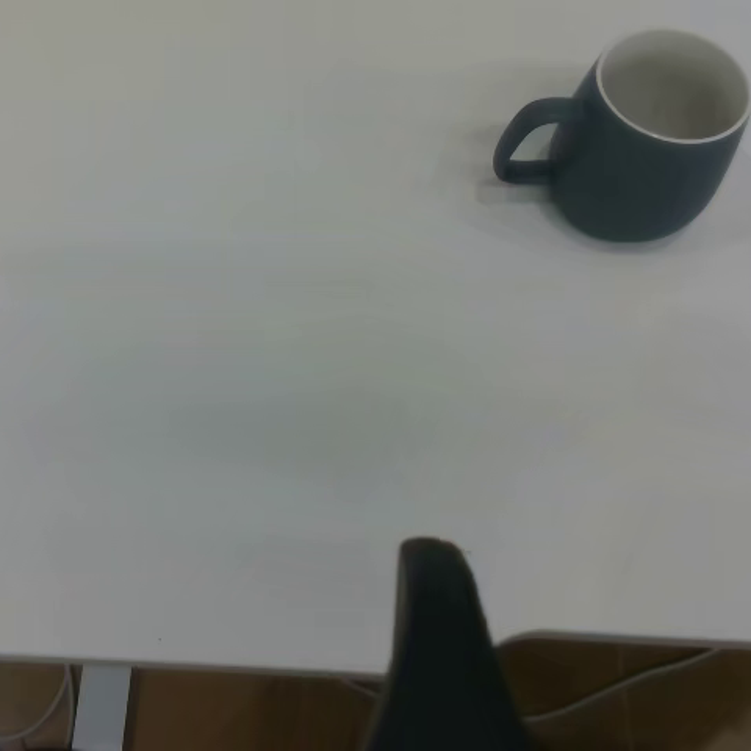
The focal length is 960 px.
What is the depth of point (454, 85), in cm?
60.7
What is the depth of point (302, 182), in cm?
57.4
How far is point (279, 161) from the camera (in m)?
0.580
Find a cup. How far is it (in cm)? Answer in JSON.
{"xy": [620, 133], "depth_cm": 48.4}
